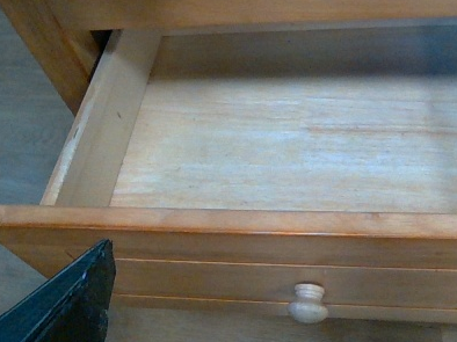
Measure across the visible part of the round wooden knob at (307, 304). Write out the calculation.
Physical span: about 2.3 cm
Opposite edges: (307, 283), (307, 322)
Span in the image = 322 - 283 = 39 px
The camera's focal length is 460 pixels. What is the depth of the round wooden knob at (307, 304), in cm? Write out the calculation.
Depth = focal length * physical span / span in the image = 460 * 2.3 / 39 = 27.1 cm
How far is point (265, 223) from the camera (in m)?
0.236
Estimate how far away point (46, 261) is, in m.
0.293
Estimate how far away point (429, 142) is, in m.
0.380
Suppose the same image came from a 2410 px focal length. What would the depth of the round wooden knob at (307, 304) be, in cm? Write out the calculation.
Depth = focal length * physical span / span in the image = 2410 * 2.3 / 39 = 142.1 cm
